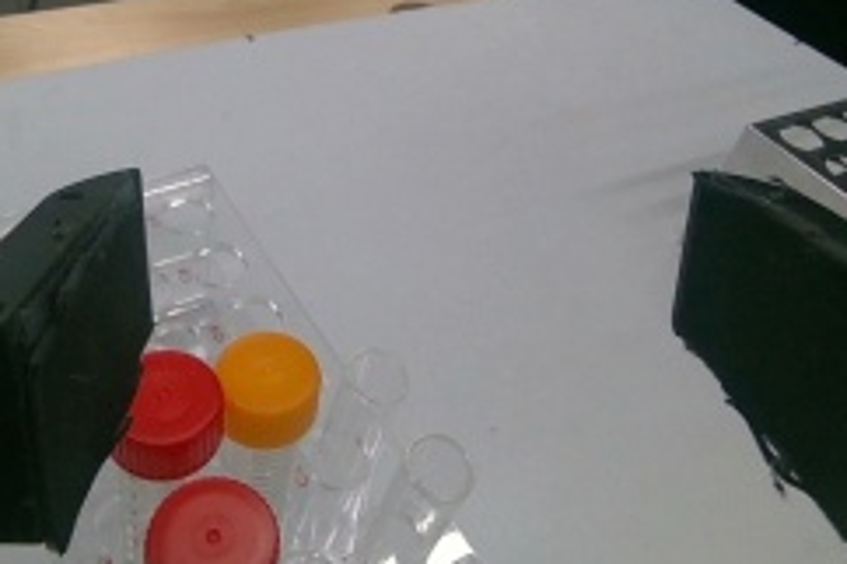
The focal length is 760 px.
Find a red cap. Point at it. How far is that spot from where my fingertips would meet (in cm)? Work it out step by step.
Where the fingertips would meet: pixel (403, 220), depth ≈ 11.2 cm
Red cap: pixel (215, 530), depth ≈ 11.7 cm
Ahead = object depth - fingertip depth = 11.7 - 11.2 = 0.5 cm
Right of the fingertips ≈ -2.8 cm
Down from the fingertips ≈ 4.8 cm
Straight-line distance = √(ahead² + right² + down²) = √(0.5² + (-2.8)² + 4.8²) = 5.6 cm
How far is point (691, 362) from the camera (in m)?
0.32
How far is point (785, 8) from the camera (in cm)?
104.1
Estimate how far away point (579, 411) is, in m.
0.30
